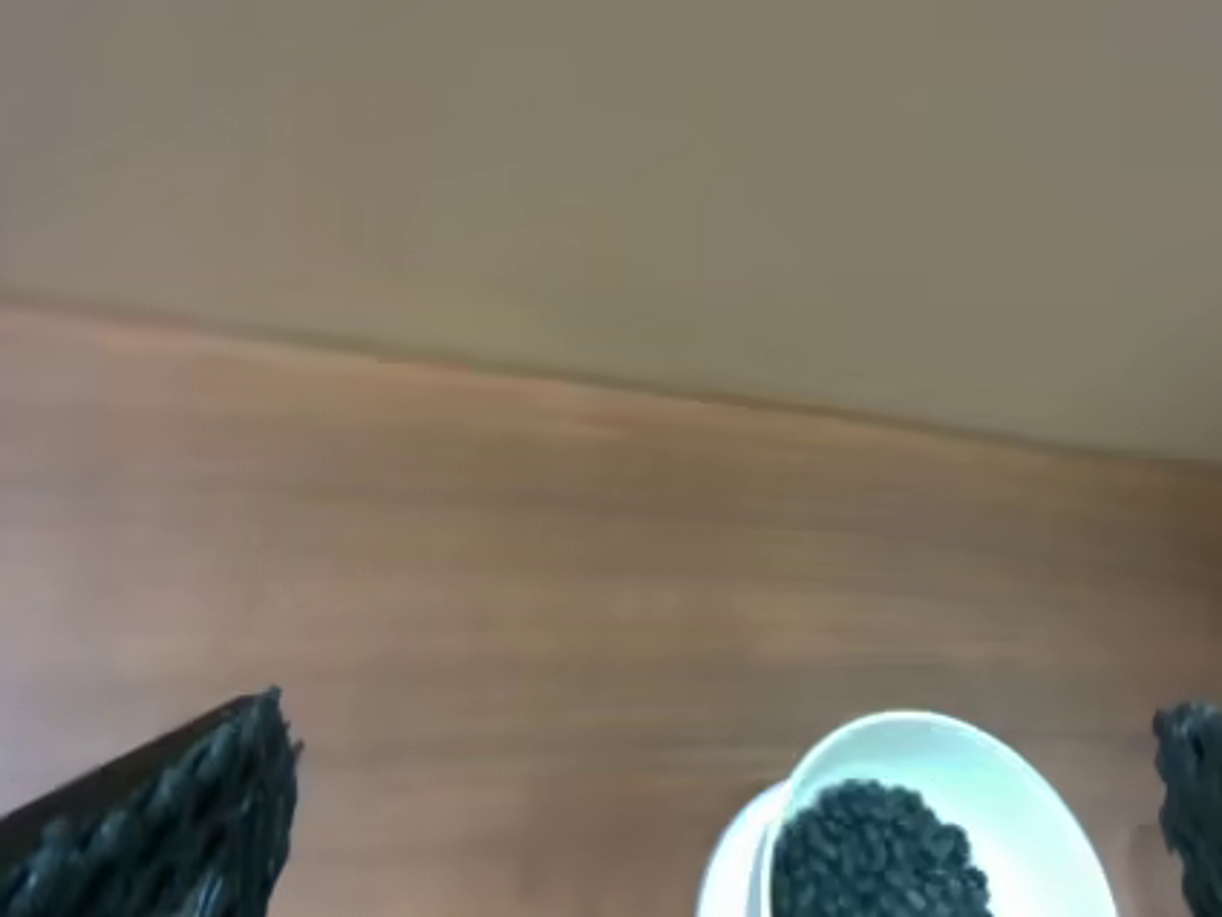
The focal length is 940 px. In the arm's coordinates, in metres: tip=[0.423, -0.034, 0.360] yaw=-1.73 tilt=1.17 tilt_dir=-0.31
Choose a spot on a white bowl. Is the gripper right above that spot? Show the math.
White bowl: at (923, 751)
Spot straight below the gripper: below the picture
Gap right in the picture ≈ 0.195 m
Gap up in the picture ≈ 0.124 m
Picture right, in the arm's axes = (cos(yaw), sin(yaw)) = (cos(-1.73), sin(-1.73)) = (-0.159, -0.987)
Picture up, in the arm's axes = (-sin(yaw), cos(yaw)) = (0.987, -0.159)
Move = gap right × picture right + gap up × picture up = 0.195 × (-0.159, -0.987) + 0.124 × (0.987, -0.159) = (0.091, -0.212) m
New position = tip + move = (0.423, -0.034) + (0.091, -0.212) = (0.514, -0.246) m
Distance to move = √(0.091² + (-0.212)²) = 0.231 m
Lined up (within 0.02 m)? 0.231 ≥ 0.02, so no
